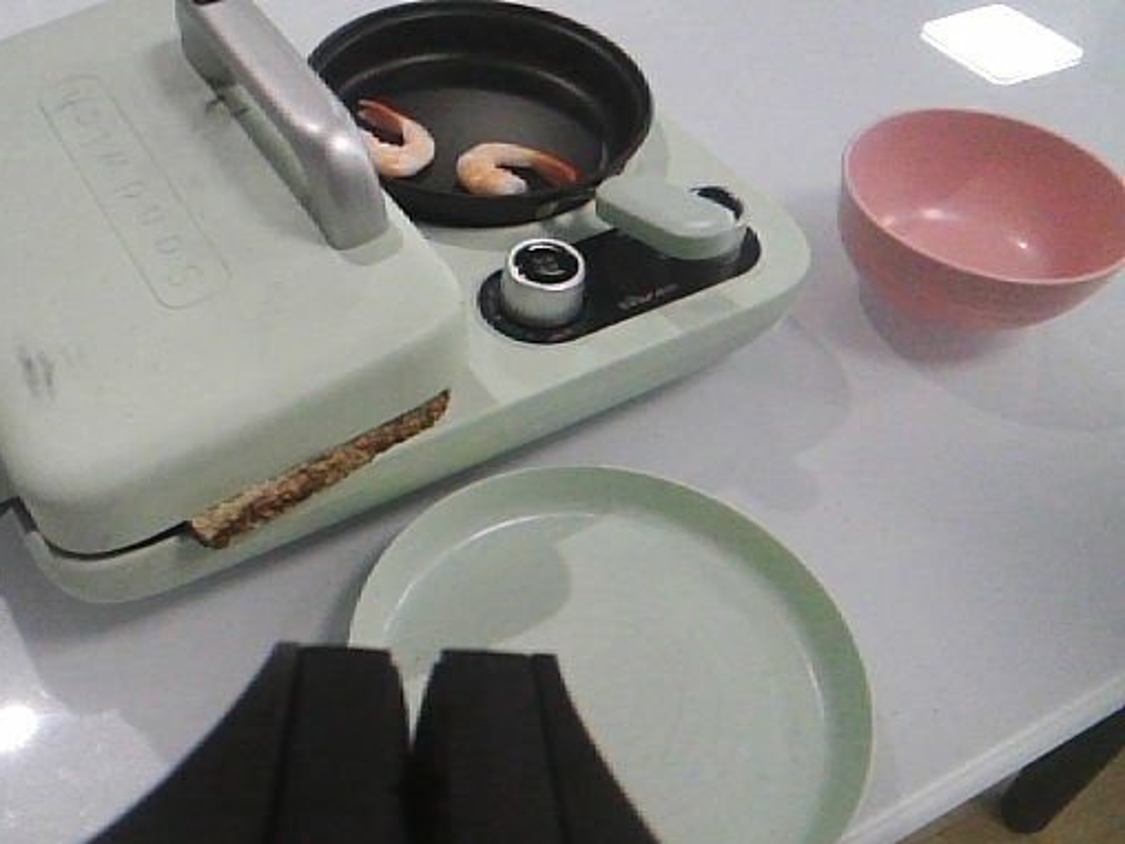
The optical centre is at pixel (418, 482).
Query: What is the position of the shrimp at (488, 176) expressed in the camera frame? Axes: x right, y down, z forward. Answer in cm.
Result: (3.2, -13.9, 49.4)
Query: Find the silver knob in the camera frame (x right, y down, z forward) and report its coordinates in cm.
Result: (4.9, -7.9, 43.0)
